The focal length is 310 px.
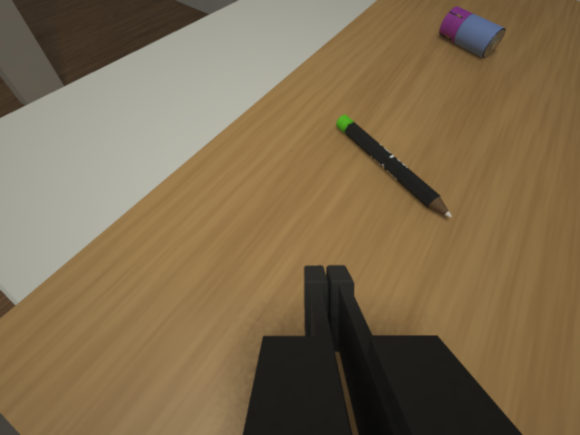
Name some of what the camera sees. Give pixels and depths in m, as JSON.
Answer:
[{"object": "pencil", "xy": [392, 165], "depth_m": 0.197}, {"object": "battery", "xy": [471, 32], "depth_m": 0.282}]

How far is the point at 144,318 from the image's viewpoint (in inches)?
5.74

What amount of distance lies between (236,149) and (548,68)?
300mm

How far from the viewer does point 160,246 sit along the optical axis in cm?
16.7

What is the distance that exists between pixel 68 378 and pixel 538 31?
485 millimetres

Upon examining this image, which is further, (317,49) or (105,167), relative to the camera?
(317,49)

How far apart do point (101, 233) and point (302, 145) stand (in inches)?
5.26

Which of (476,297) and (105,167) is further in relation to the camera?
(105,167)

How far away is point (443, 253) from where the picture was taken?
0.566 feet

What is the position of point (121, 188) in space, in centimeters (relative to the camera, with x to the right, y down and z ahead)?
(-10.2, -1.8, 19.0)

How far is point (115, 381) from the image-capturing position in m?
0.131

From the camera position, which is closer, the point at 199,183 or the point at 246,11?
the point at 199,183

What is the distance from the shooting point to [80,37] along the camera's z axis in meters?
1.894

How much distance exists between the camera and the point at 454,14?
290mm

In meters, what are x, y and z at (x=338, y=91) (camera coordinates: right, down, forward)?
(0.039, -0.102, 0.253)

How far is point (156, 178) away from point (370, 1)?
1.066 feet

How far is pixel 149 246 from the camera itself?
0.167 m

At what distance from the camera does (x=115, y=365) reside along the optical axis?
134 mm
